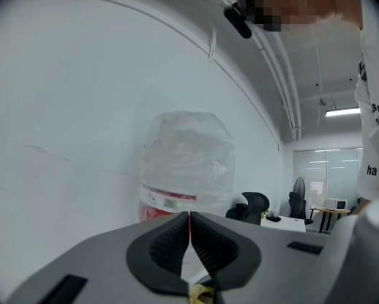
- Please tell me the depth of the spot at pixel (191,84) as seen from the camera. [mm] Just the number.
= 561
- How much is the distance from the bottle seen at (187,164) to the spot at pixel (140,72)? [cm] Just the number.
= 44.5
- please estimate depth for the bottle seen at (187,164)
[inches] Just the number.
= 8.1
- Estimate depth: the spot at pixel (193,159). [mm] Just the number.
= 209
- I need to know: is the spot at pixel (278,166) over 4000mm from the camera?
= no
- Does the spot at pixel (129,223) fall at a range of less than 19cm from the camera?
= no
